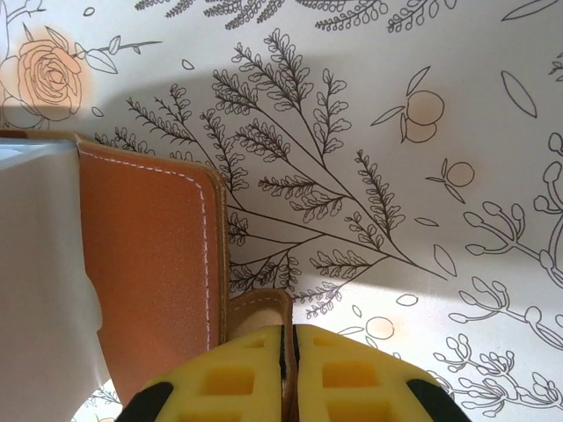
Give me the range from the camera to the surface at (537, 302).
9.7 cm from the camera.
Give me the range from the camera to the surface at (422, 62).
I'd estimate 8.7 cm.
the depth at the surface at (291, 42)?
Roughly 9.3 cm from the viewpoint.
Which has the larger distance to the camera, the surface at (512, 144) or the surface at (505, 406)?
The surface at (505, 406) is further.
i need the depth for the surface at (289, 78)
Maybe 9.6 cm.
